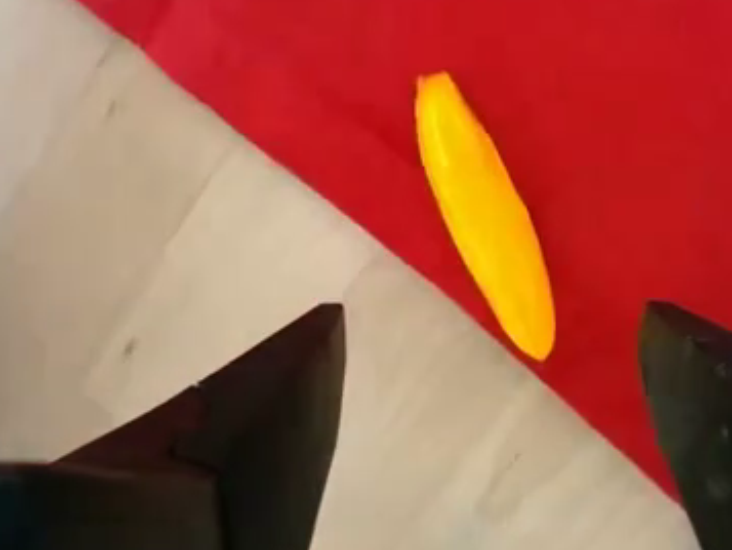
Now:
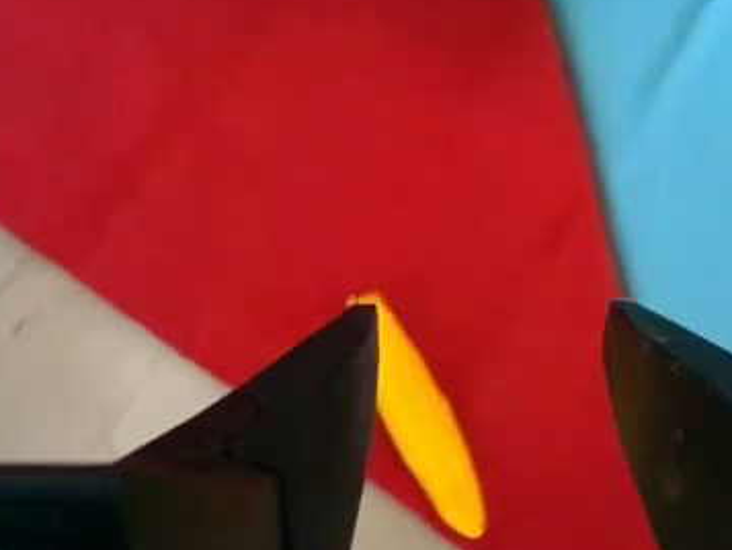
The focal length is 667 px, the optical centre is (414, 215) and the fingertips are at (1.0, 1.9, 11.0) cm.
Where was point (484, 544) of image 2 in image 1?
[550, 367]
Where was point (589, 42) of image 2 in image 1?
out of view
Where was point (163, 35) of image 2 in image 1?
out of view
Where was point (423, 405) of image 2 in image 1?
[488, 204]
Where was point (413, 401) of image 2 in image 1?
[475, 197]
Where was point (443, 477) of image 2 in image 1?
[509, 288]
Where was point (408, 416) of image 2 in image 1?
[468, 216]
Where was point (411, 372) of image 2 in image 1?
[478, 166]
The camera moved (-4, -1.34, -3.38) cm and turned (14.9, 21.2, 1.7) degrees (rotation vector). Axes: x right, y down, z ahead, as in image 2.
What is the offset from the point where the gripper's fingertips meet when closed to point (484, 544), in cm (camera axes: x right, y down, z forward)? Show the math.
Same point in image 1: (550, 367)
Lens distortion: small
Without the rotation = (550, 367) rotated by (-14.9, -21.2, -1.7) degrees = (308, 565)
Disparity in x = 308 - 484 = -176 px
Pixels from centre = 308 - 414 = -106 px
Depth = (focal length · move right - pixels from centre · move ahead) / disparity = (667 · (-4) - (-106) · (-3.38)) / (-176) = (-2668 - 358.28) / (-176) = -3026.28 / (-176) = 17.2 cm
Right of the camera = (x - centre x) · depth / focal length = (484 - 414) · 17.2 / 667 = 1.8 cm
Down from the camera = (y - centre y) · depth / focal length = (544 - 215) · 17.2 / 667 = 8.5 cm
Offset = (right, down, depth) - fingertips = (1.8, 8.5, 17.2) - (1.0, 1.9, 11.0) = (0.8, 6.6, 6.2) cm
Is that point where the fingertips would close? no
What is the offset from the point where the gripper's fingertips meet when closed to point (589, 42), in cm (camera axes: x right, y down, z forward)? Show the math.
Same point in image 1: out of view, so can't triangulate
Depth by eye ≈ 21.9 cm
Right of the camera = (x - centre x) · depth / focal length = (589 - 414) · 21.9 / 667 = 5.7 cm
Down from the camera = (y - centre y) · depth / focal length = (42 - 215) · 21.9 / 667 = -5.7 cm
Offset = (right, down, depth) - fingertips = (5.7, -5.7, 21.9) - (1.0, 1.9, 11.0) = (4.7, -7.6, 10.9) cm
Is that point where the fingertips would close? no
